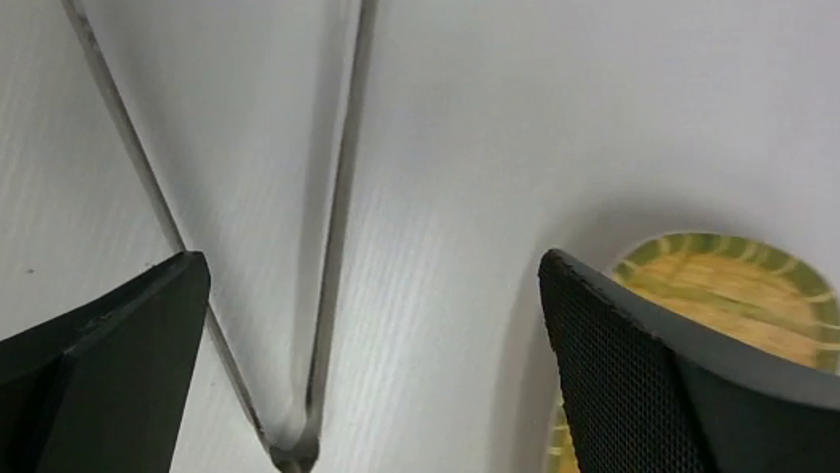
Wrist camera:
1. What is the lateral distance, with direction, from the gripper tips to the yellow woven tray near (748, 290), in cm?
right by 19.7
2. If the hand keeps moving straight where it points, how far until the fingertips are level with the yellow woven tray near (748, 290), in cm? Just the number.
8.6
